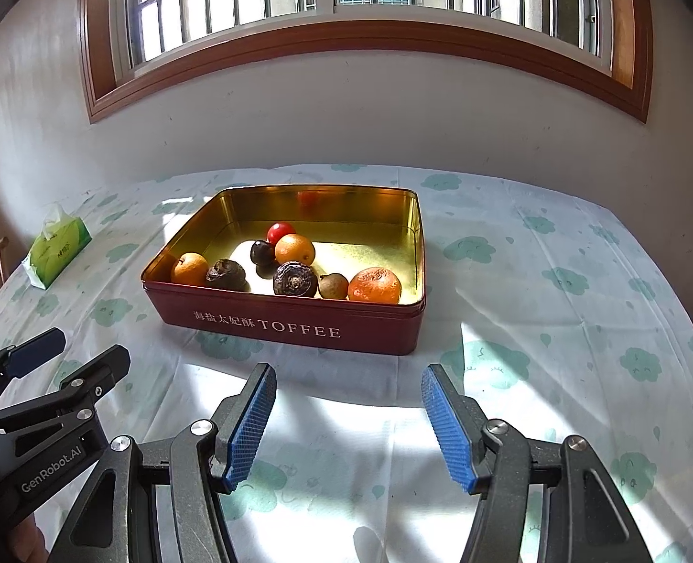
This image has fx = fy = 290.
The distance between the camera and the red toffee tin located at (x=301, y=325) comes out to 20.1 cm.
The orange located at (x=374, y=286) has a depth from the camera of 21.9 cm.
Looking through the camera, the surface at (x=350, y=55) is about 45.5 cm away.
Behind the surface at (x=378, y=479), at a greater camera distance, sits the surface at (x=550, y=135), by 32.1 cm.
